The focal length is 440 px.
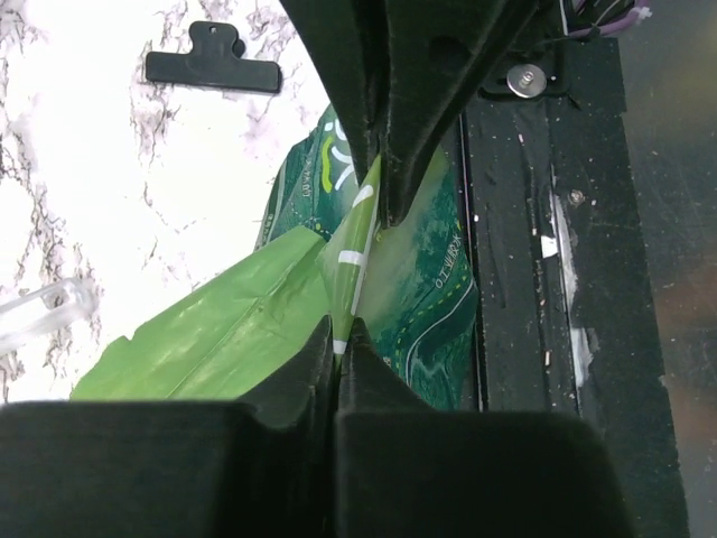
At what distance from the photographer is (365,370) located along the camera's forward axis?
9.9 cm

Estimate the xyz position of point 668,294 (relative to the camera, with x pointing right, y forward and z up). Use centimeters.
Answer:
(21.7, 30.7, -1.4)

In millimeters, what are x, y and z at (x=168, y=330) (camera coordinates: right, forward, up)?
(-69, 156, -20)

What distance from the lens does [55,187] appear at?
1.019ft

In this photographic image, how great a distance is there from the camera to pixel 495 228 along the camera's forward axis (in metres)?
0.316

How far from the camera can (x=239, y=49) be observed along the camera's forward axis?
332mm

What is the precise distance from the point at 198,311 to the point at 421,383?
9.5 centimetres

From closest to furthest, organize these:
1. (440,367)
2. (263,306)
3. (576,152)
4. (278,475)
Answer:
(278,475) < (263,306) < (440,367) < (576,152)

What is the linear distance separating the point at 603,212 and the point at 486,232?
3.46 inches

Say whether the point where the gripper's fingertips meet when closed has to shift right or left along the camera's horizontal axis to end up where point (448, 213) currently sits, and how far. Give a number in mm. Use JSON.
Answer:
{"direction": "right", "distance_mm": 41}

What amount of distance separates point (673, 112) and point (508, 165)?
0.141m

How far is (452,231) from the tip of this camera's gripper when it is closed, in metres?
0.064

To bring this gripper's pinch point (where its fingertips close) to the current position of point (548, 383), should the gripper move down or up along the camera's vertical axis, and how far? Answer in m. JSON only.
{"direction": "down", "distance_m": 0.055}

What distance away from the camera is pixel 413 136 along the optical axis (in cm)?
10.5

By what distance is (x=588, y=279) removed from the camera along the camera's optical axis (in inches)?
12.09

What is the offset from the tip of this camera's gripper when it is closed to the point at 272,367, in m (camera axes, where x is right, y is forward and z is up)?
(-0.024, 0.000, -0.013)

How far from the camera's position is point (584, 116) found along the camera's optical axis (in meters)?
0.334

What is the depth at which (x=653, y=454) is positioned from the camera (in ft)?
0.931

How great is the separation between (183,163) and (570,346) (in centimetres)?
30.3

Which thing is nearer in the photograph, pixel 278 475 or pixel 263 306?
pixel 278 475

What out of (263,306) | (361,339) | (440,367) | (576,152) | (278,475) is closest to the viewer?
(278,475)

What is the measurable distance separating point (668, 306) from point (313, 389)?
1.028 feet

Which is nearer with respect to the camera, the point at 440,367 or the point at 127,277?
the point at 440,367

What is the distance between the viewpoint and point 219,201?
12.30 inches

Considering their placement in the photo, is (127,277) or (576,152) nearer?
(127,277)

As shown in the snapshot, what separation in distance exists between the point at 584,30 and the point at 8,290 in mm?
469

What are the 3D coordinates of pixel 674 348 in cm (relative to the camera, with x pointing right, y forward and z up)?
(21.6, 29.9, -5.1)
